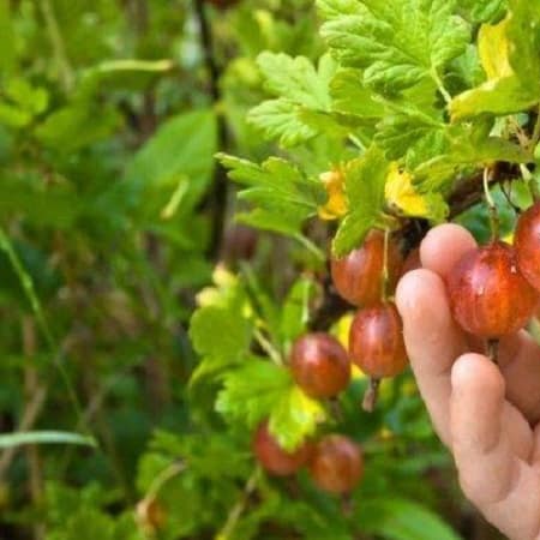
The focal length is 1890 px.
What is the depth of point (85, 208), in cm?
63.7
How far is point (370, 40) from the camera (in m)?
0.42
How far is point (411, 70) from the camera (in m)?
0.43
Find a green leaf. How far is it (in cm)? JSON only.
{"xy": [361, 199], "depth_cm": 44.6}
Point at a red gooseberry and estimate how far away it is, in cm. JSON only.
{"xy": [378, 346], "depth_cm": 47.0}
